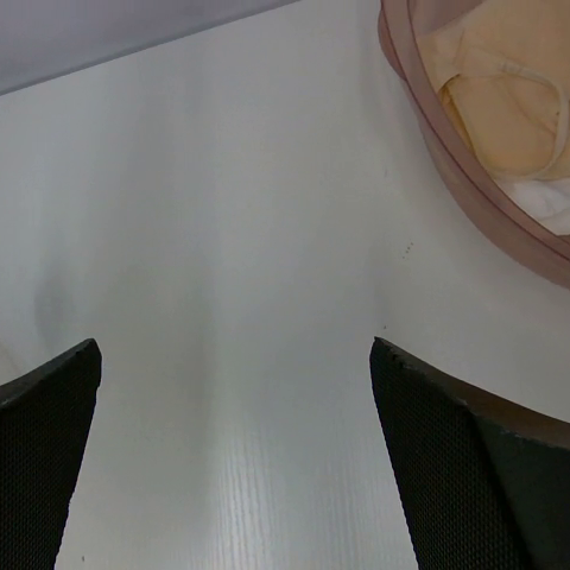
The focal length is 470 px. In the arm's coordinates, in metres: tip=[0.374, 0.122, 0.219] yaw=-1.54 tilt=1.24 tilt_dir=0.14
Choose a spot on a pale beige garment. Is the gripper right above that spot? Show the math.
Pale beige garment: at (524, 71)
Where the gripper would land: (326, 410)
Error right in the picture: about 0.154 m
Error up in the picture: about 0.201 m
Picture right, in the arm's axes = (cos(yaw), sin(yaw)) = (cos(-1.54), sin(-1.54)) = (0.031, -1.000)
Picture up, in the arm's axes = (-sin(yaw), cos(yaw)) = (1.000, 0.031)
Move = error right * picture right + error up * picture up = 0.154 * (0.031, -1.000) + 0.201 * (1.000, 0.031) = (0.206, -0.148) m
New position = tip + move = (0.374, 0.122) + (0.206, -0.148) = (0.580, -0.026) m
Distance to move = sqrt(0.206^2 + (-0.148)^2) = 0.254 m
Lined up (within 0.02 m)? 0.254 >= 0.02, so no
